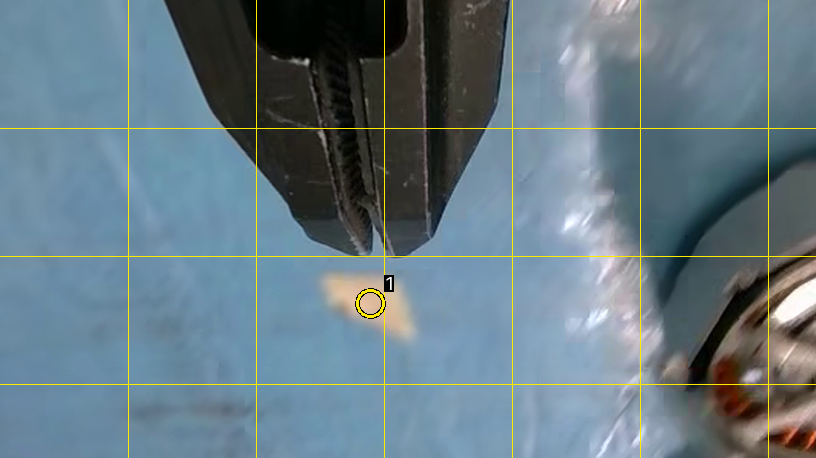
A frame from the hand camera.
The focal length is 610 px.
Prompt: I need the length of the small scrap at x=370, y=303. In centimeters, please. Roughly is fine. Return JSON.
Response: {"value_cm": 3}

